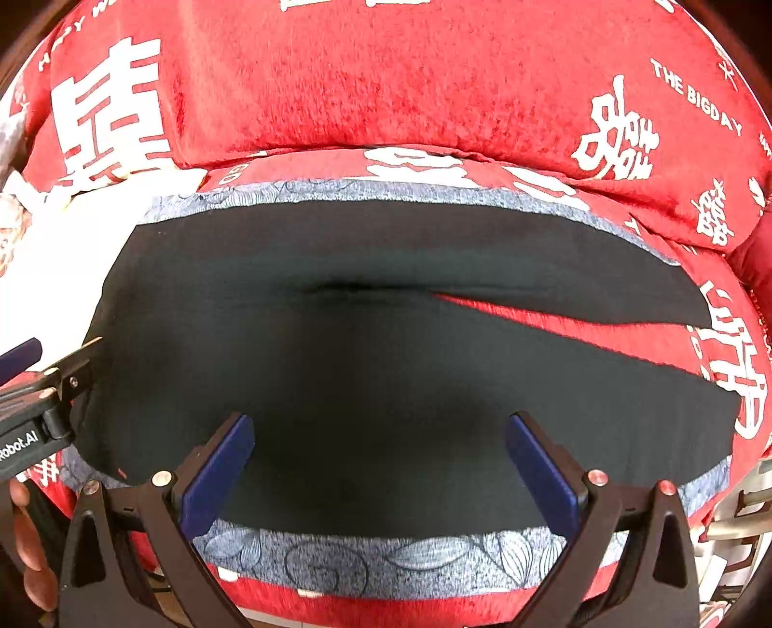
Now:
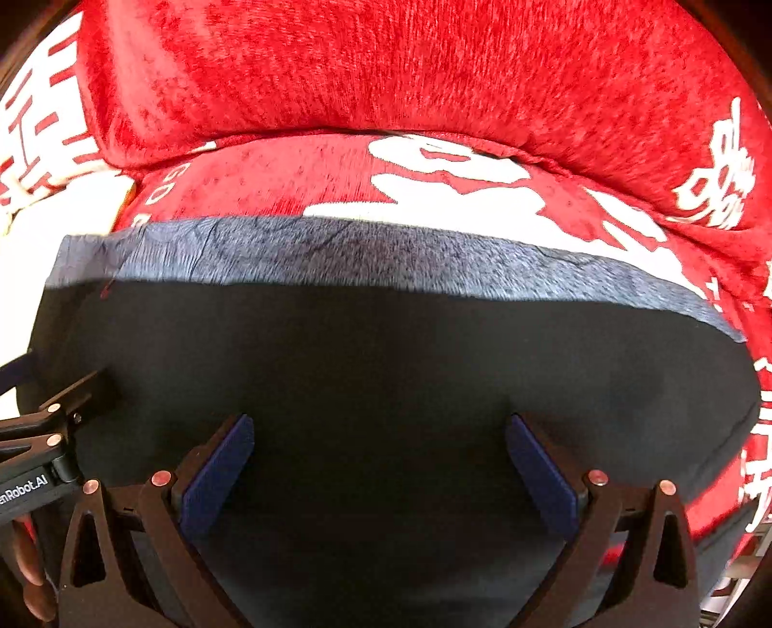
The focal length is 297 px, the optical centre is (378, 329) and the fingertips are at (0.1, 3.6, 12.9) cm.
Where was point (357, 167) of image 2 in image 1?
[358, 163]
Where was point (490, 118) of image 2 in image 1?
[432, 130]
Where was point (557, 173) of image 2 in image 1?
[483, 161]
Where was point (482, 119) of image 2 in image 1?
[428, 132]
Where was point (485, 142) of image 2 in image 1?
[432, 146]
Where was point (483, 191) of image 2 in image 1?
[431, 170]
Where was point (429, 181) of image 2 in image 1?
[399, 167]
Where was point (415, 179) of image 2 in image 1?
[391, 167]
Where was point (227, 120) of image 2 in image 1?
[276, 135]
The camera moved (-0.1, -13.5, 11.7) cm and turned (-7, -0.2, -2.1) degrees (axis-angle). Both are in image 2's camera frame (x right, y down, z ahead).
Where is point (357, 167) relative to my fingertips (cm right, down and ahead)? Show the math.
In image 1: (358, 163)
Lens distortion: too large to triangulate
Depth by eye ≈ 18.8 cm
Right of the camera ≈ -1.5 cm
Down from the camera ≈ -11.5 cm
From the fingertips = (right, down, depth) - fingertips = (-1.5, -11.5, 18.8) - (0.1, 3.6, 12.9) = (-1.6, -15.1, 5.9) cm
If I closed now, would that point be between the fingertips? no
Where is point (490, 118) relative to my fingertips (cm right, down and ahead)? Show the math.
In image 1: (432, 130)
Lens distortion: too large to triangulate
Depth by eye ≈ 16.7 cm
Right of the camera ≈ 8.3 cm
Down from the camera ≈ -15.7 cm
From the fingertips = (right, down, depth) - fingertips = (8.3, -15.7, 16.7) - (0.1, 3.6, 12.9) = (8.2, -19.3, 3.8) cm
If I closed now, would that point be between the fingertips? no
